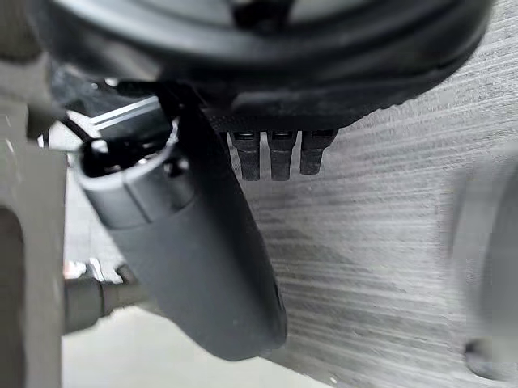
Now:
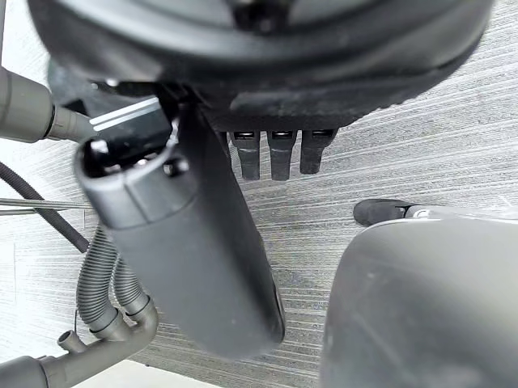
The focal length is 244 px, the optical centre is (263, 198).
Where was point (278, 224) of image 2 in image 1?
[318, 200]
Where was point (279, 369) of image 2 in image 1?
[311, 343]
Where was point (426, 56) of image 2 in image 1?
on the gripper
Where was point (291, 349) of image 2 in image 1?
[324, 325]
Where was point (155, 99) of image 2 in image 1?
on the gripper
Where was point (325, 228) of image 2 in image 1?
[367, 204]
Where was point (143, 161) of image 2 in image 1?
on the gripper
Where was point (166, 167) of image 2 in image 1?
on the gripper
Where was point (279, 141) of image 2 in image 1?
on the gripper
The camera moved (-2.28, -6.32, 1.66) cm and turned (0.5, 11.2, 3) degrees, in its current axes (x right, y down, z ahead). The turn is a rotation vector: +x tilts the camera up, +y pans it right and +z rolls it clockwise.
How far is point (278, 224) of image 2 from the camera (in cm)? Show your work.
In image 1: (318, 200)
Lens distortion: small
Corrected for the turn = (318, 200) rotated by (-0.5, -11.2, -3) degrees = (270, 200)
Shift in y = 200 - 224 = -24 px
Pixels from centre = 200 - 198 = 2 px
Depth = (focal length · move down - pixels from centre · move ahead) / shift = (244 · (-6.32) - 2 · 1.66) / (-24) = (-1542.08 - 3.32) / (-24) = -1545.4 / (-24) = 64.4 cm
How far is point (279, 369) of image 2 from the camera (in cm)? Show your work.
In image 1: (311, 343)
Lens distortion: small
Corrected for the turn = (311, 343) rotated by (-0.5, -11.2, -3) degrees = (270, 341)
Shift in y = 341 - 369 = -28 px
Pixels from centre = 341 - 198 = 143 px
Depth = (focal length · move down - pixels from centre · move ahead) / shift = (244 · (-6.32) - 143 · 1.66) / (-28) = (-1542.08 - 237.38) / (-28) = -1779.46 / (-28) = 63.6 cm
